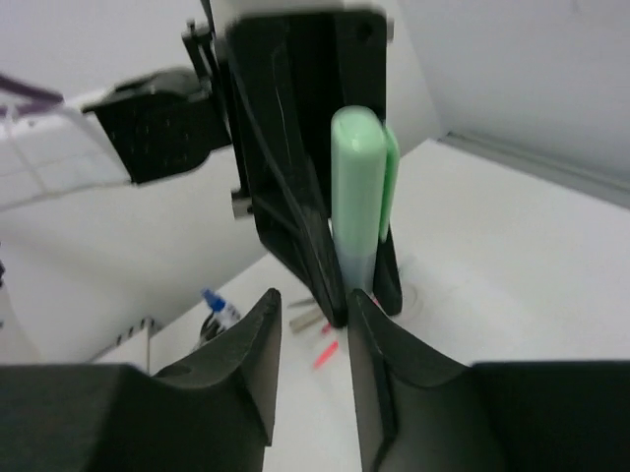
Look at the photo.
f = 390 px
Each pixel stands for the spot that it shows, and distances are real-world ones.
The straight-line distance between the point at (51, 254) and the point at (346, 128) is seventy-eight centimetres.
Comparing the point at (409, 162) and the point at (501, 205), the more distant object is the point at (409, 162).
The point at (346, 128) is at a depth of eleven centimetres.
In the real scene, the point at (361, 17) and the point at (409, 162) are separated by sixty-three centimetres, point to point.
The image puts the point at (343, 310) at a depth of fourteen centimetres.
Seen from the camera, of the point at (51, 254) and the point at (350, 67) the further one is the point at (51, 254).
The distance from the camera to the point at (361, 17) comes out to fifteen centimetres.
